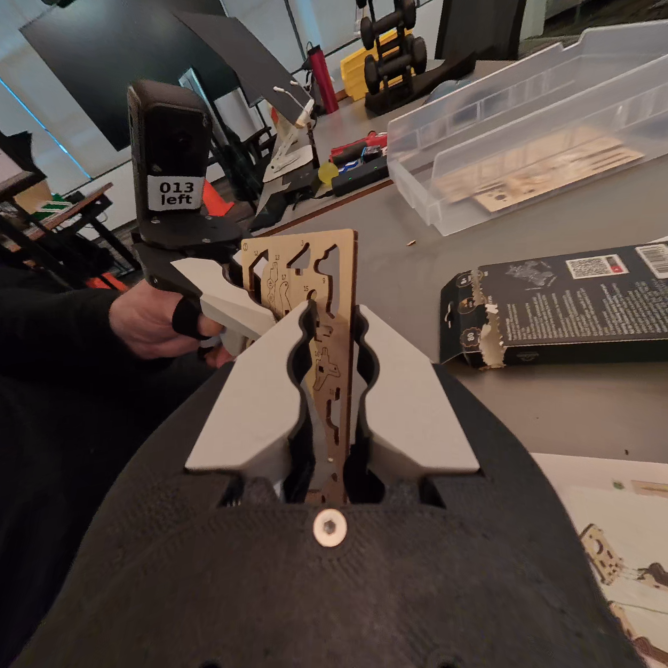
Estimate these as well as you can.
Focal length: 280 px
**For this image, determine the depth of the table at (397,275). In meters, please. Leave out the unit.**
0.342

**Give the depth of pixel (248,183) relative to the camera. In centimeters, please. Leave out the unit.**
187.7

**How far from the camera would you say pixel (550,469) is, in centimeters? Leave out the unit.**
15.2

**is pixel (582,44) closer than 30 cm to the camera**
No

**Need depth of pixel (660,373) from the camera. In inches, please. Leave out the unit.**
7.1

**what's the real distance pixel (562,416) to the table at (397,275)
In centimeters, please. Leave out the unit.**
21.5

